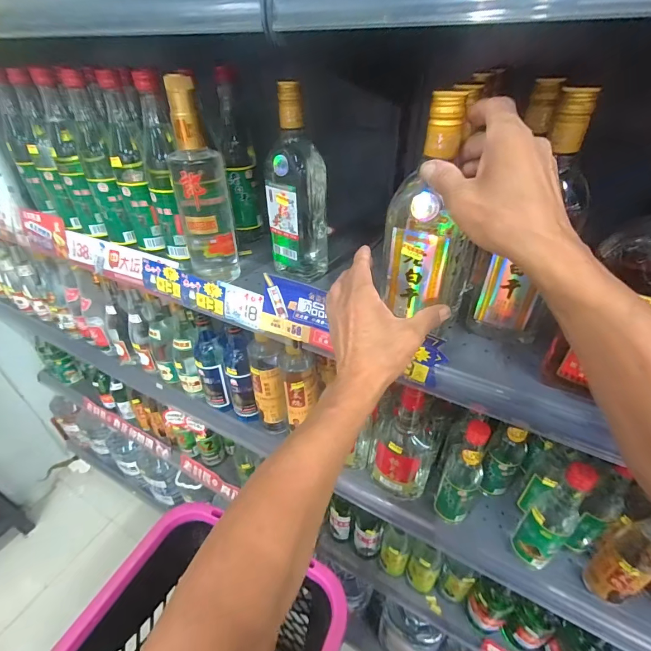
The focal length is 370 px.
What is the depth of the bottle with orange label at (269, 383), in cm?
68.1
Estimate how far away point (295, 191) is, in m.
0.482
